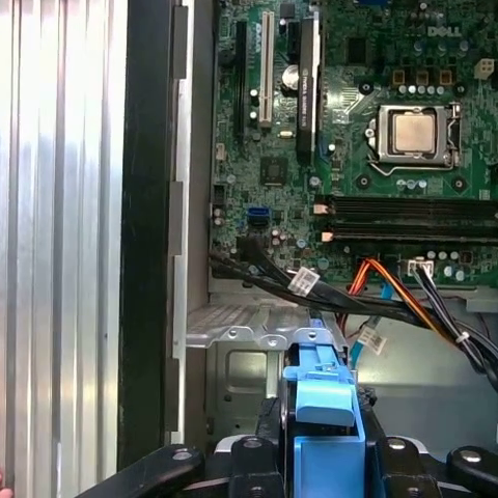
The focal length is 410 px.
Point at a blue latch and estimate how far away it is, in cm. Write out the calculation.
Pixel: (326, 394)
Edges: (297, 383), (355, 387)
Span in pixels = √((355 - 297)² + (387 - 383)²) = 58 px
Real span ≈ 1.8 cm
Distance = focal length × real span / span in pixels = 410 × 1.8 / 58 = 12.7 cm
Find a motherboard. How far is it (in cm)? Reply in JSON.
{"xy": [369, 114], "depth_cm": 32.4}
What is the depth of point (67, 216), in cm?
34.6
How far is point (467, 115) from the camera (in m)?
0.323
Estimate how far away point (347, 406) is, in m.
0.118
